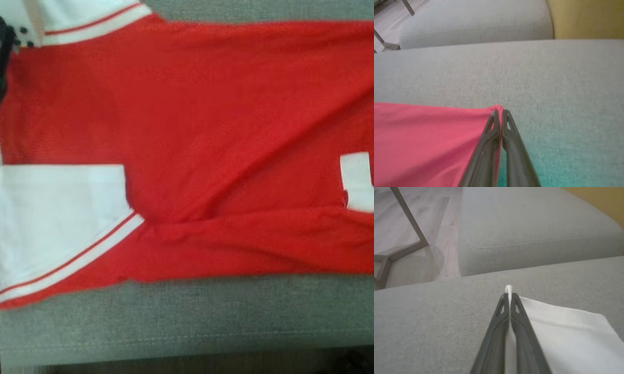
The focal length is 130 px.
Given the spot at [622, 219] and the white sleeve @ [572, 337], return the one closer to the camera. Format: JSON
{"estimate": "white sleeve @ [572, 337]"}
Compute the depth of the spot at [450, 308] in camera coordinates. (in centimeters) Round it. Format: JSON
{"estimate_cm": 17}
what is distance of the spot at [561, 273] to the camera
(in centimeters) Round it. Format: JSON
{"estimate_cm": 21}
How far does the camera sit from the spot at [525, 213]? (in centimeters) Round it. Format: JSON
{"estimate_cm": 40}
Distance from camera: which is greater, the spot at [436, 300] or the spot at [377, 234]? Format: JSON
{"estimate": "spot at [377, 234]"}
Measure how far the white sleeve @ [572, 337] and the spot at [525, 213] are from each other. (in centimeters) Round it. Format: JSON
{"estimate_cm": 39}
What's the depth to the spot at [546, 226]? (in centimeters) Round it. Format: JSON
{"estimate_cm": 36}
